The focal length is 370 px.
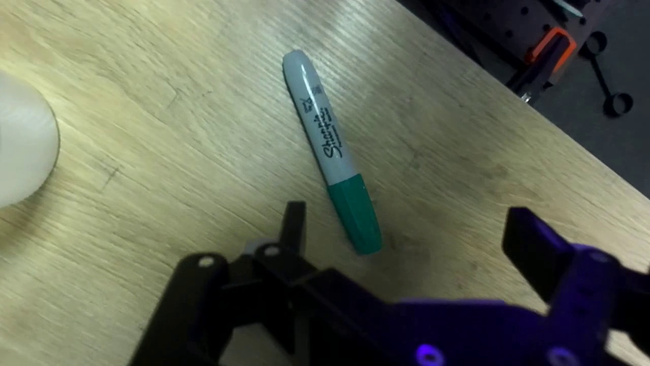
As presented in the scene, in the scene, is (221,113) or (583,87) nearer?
(221,113)

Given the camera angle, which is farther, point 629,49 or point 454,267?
point 629,49

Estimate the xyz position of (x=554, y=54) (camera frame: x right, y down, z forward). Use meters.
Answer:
(0.208, -0.119, 0.343)

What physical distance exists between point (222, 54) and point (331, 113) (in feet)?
0.27

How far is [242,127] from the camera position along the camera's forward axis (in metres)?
0.25

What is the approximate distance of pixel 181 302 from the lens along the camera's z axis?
9.1cm

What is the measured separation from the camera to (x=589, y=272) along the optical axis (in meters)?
0.10

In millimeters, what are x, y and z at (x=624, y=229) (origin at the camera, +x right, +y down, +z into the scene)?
(217, 33, 273)

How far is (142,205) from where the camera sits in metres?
0.24

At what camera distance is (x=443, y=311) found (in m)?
0.09

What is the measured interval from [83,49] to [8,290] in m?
0.16

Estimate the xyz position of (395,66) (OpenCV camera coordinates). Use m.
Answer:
(0.046, -0.080, 0.253)

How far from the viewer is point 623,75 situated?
358 millimetres

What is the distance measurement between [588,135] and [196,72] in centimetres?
35.8

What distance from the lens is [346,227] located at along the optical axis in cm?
24.9

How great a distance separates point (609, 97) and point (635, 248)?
160mm

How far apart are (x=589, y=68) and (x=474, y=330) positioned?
1.237 feet

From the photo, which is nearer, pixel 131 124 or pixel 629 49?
pixel 131 124

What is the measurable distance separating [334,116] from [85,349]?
0.22 meters

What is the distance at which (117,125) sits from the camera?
23.8 cm

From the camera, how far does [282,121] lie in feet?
0.81
